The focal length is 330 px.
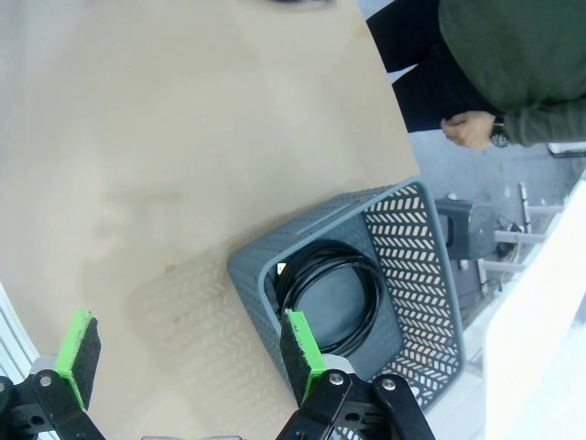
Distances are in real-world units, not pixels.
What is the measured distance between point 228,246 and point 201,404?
0.659 ft

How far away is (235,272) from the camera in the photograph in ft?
1.107

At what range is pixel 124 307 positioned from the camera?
14.15 inches

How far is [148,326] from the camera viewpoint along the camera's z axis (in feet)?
1.188

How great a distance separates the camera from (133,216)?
1.196 feet

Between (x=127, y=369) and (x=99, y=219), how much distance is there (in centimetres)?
18.8

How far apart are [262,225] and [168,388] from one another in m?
0.232

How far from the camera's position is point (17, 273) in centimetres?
32.2

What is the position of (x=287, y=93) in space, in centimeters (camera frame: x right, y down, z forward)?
(0.0, -16.0, 36.9)

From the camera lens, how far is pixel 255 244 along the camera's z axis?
35.4 cm

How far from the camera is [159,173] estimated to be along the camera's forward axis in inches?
14.42

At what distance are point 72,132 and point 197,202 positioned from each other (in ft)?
0.600

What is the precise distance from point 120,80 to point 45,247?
23.0 cm

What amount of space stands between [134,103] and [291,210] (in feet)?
0.781

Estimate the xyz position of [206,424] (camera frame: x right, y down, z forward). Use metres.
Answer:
(-0.103, 0.245, 0.364)

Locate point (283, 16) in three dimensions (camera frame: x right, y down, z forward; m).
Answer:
(-0.006, -0.276, 0.370)

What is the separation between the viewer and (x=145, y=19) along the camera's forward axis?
365 mm

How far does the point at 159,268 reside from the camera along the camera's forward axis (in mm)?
365
